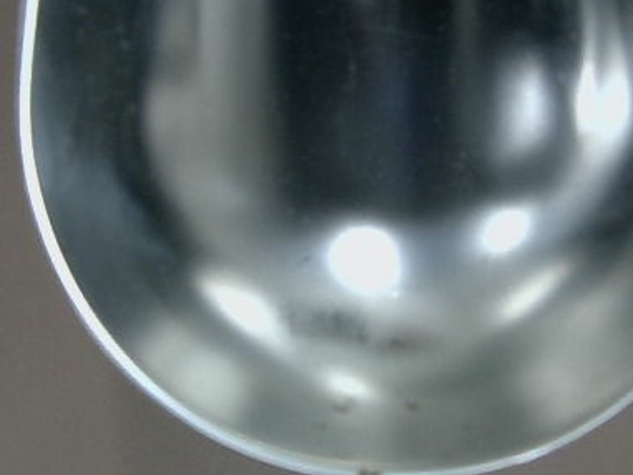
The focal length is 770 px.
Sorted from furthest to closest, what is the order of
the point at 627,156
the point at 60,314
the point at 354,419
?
the point at 60,314 → the point at 627,156 → the point at 354,419

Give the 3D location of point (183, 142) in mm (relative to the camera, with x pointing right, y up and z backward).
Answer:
(-20, 14, -115)

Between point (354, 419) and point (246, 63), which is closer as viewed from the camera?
point (354, 419)

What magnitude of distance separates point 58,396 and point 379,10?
0.159m

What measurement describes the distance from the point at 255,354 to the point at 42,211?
0.034m

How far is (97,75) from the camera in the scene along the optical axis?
11.2 centimetres

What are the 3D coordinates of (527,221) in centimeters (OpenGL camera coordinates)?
(3.2, 0.2, -11.7)

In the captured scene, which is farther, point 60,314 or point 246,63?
point 60,314

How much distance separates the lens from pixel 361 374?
10.4cm

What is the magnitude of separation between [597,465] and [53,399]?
17.5cm

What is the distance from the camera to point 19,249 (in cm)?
21.5

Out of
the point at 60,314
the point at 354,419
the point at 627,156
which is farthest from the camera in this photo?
the point at 60,314

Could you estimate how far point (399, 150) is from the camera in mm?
119

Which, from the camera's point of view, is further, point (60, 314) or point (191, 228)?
point (60, 314)

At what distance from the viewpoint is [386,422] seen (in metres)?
0.097

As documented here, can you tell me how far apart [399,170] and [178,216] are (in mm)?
34

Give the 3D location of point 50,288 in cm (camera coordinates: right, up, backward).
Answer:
(-7.6, -1.4, -21.9)

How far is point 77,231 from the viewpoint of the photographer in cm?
10.5

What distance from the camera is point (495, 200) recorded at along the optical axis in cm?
11.8

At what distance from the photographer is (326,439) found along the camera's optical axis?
9.4cm

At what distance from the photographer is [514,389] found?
0.337 ft

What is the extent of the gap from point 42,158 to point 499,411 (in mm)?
70

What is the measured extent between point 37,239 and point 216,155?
119 millimetres
